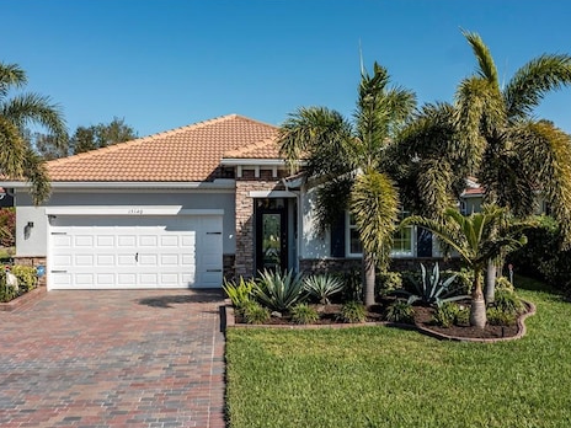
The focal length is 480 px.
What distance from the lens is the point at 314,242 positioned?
511 inches

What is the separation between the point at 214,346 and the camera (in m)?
8.59

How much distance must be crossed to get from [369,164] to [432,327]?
12.0 feet

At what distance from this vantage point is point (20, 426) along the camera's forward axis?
5.43 metres

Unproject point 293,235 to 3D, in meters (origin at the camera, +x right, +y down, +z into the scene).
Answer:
(0.24, 0.66, 14.78)

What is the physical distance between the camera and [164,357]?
7.97 m

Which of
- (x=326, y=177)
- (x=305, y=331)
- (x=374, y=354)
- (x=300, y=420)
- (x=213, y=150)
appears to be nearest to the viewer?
(x=300, y=420)

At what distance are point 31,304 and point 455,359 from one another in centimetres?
1031

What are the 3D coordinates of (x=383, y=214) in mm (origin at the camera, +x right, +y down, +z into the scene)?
(1863, 12, 9280)

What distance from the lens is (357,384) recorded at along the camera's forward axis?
651cm

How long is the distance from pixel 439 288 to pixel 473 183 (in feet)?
9.04

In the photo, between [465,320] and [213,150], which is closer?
[465,320]

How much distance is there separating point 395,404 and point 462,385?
1.18 metres

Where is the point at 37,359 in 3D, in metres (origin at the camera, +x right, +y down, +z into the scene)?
(-4.10, 2.41, 7.79)

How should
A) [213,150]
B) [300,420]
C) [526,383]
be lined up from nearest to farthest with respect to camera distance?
[300,420] < [526,383] < [213,150]

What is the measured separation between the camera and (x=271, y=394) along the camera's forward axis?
6155 mm

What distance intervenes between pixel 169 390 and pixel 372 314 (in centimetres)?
525

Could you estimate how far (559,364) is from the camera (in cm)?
734

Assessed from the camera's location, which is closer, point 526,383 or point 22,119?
point 526,383

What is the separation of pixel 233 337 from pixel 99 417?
3.39 metres

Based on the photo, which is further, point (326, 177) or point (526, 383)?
point (326, 177)

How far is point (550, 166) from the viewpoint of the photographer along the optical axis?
31.0 ft

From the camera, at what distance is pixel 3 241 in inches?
980
